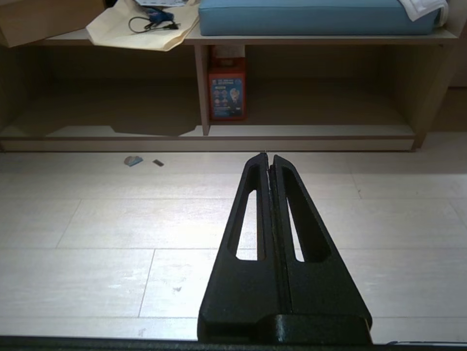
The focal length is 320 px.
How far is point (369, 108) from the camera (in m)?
1.312
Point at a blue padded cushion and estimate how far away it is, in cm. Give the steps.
Position in the image: (230, 17)
Endpoints: (200, 17), (436, 17)
Size in pixels = 436 - 200 = 236 px
Actual size ~ 69.8 cm
Distance = focal length * actual size / size in pixels = 320 * 69.8 / 236 = 94.6 cm
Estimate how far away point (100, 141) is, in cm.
118.7
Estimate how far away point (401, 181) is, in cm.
109.8
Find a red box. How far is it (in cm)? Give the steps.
Position in the image: (226, 77)
Endpoints: (227, 67), (228, 120)
Size in pixels = sqrt((228 - 227)**2 + (120 - 67)**2) = 53 px
Actual size ~ 19.8 cm
Distance = focal length * actual size / size in pixels = 320 * 19.8 / 53 = 119.5 cm
